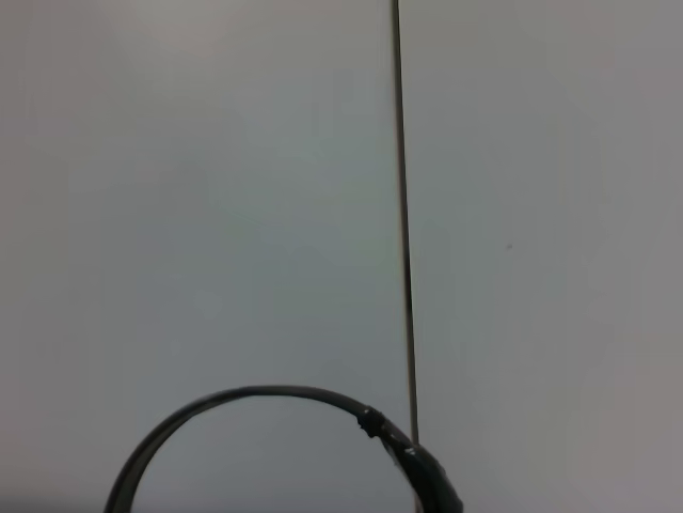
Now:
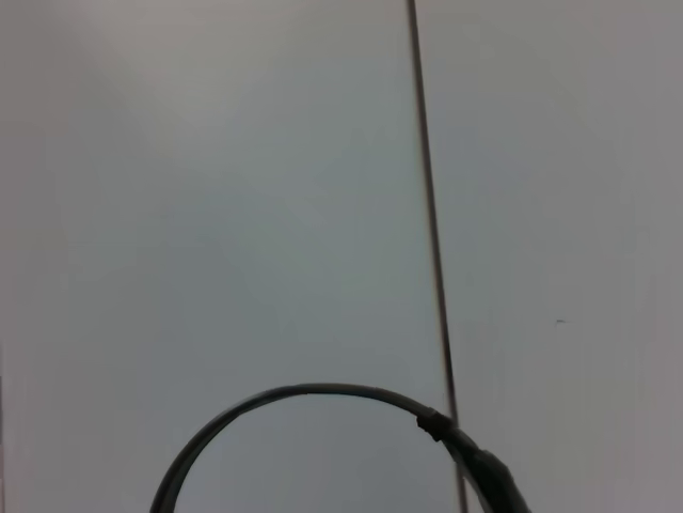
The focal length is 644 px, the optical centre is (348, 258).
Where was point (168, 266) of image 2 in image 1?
[146, 182]
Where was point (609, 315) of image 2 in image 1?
[553, 242]
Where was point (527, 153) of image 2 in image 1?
[490, 90]
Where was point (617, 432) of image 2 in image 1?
[552, 344]
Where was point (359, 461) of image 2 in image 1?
[322, 366]
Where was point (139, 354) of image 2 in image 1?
[116, 265]
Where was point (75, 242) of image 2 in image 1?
[54, 155]
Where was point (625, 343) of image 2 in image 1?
[565, 267]
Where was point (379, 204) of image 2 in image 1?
[351, 132]
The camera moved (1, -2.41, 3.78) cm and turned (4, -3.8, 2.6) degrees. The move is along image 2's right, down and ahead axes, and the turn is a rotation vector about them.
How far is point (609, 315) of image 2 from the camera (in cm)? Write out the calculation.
Match in image 1: (553, 242)
Lens distortion: small
Without the rotation = (553, 242) rotated by (-4, 3.8, -2.6) degrees = (601, 277)
Parallax in y = 277 − 315 = -38 px
Pixels from centre = 277 − 258 = 19 px
Depth = (focal length × move down − pixels from centre × move ahead) ÷ parallax = (644 × (-2.41) − 19 × 3.78) ÷ (-38) = (-1552.04 − 71.82) ÷ (-38) = -1623.86 ÷ (-38) = 42.7 cm
